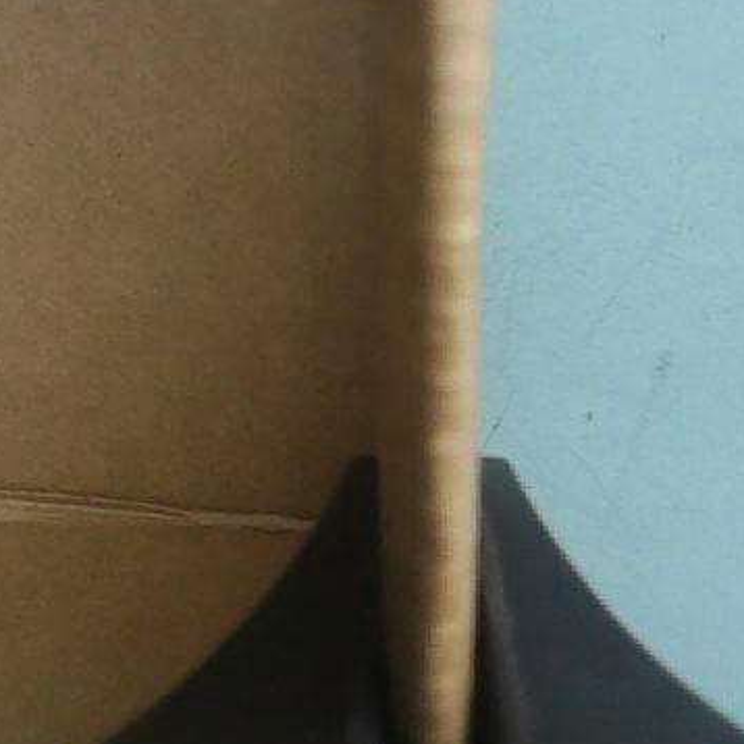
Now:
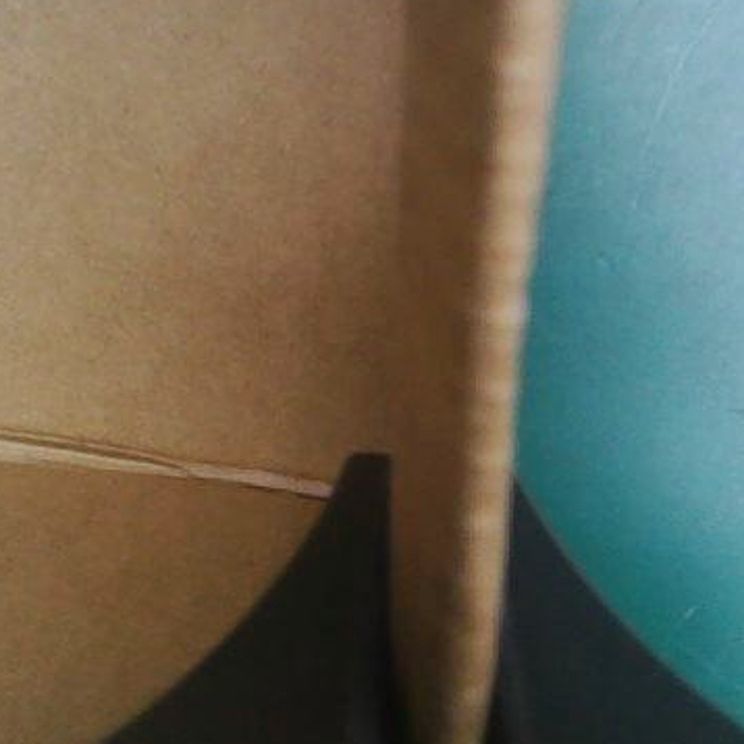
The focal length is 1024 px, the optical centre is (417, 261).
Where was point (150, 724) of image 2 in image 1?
on the gripper
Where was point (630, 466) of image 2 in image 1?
hidden
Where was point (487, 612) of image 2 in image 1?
on the gripper
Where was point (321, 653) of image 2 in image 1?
on the gripper
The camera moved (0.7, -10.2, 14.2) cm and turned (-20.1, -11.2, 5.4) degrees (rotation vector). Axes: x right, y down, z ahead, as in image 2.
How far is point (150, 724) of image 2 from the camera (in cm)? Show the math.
Same point in image 1: it moves with the camera, so can't triangulate
Estimated depth ~ 6.8 cm
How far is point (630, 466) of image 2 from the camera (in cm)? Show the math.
Same point in image 1: hidden, so can't triangulate
Estimated depth ~ 25.3 cm
